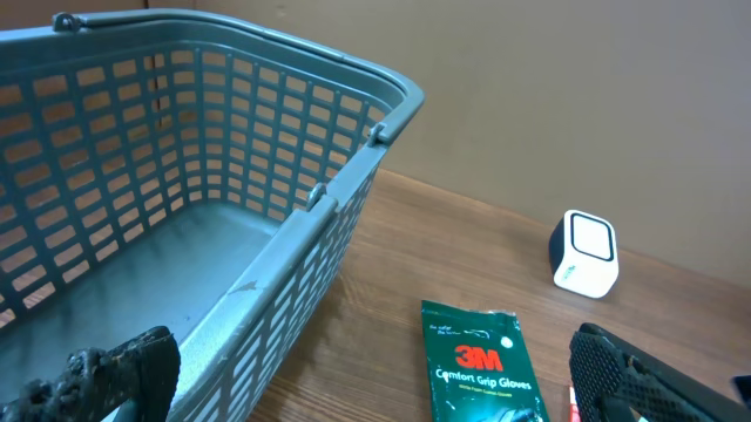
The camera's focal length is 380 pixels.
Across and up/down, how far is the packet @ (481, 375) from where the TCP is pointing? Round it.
right: 12 centimetres / down: 29 centimetres
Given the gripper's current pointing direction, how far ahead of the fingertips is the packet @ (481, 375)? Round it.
24 centimetres
